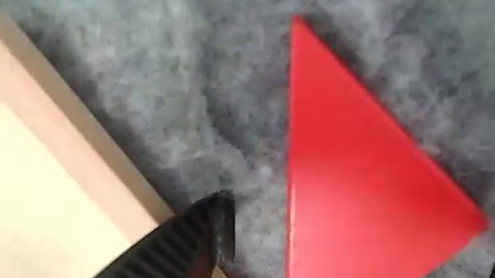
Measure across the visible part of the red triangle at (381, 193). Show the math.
Actual size: about 4.2 cm
Edges: (288, 191), (467, 195)
Size in pixels = sqrt((467 - 288)^2 + (195 - 191)^2) = 179 px
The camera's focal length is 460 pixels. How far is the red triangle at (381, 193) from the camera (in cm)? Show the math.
Depth = focal length * actual size / size in pixels = 460 * 4.2 / 179 = 10.8 cm
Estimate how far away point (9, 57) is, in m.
0.10
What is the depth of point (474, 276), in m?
0.12
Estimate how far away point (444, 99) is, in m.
0.10
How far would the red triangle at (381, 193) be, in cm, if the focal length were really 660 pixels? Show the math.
Depth = focal length * actual size / size in pixels = 660 * 4.2 / 179 = 15.5 cm
